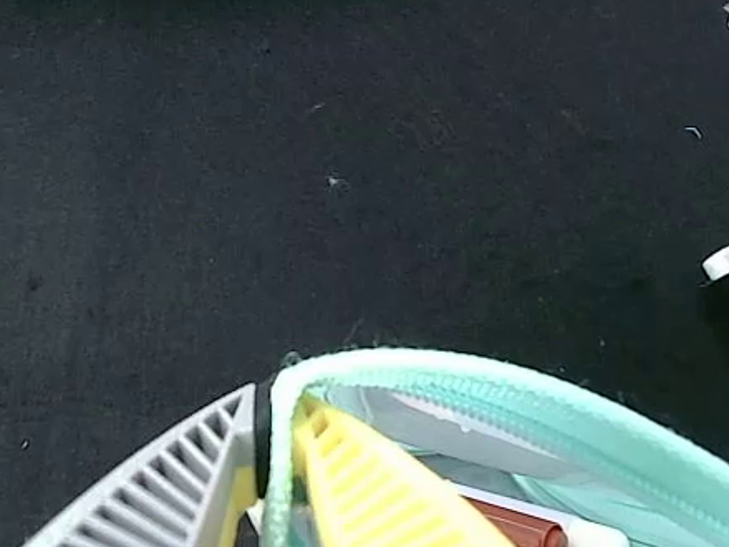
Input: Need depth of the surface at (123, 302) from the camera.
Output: 29.2 cm
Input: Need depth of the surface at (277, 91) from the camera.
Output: 32.5 cm
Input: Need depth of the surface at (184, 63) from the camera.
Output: 32.4 cm
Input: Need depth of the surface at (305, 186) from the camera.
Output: 31.5 cm
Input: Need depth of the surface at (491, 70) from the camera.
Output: 33.5 cm
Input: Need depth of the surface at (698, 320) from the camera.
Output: 31.2 cm
